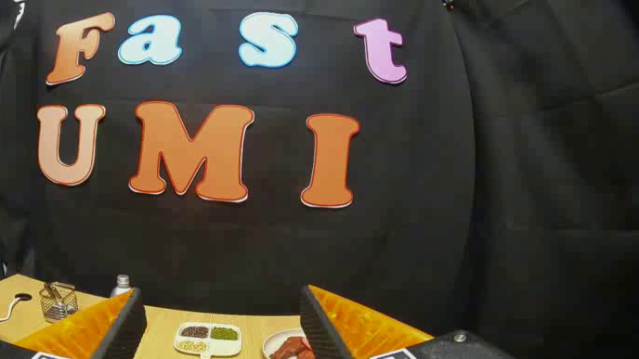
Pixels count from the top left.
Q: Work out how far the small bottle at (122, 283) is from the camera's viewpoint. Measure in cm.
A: 52.1 cm.
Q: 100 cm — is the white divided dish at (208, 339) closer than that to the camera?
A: Yep.
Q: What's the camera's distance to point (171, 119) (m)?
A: 0.828 m.
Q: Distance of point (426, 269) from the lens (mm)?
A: 957 mm.
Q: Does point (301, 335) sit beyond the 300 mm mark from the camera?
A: Yep.
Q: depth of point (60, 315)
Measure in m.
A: 0.460 m.
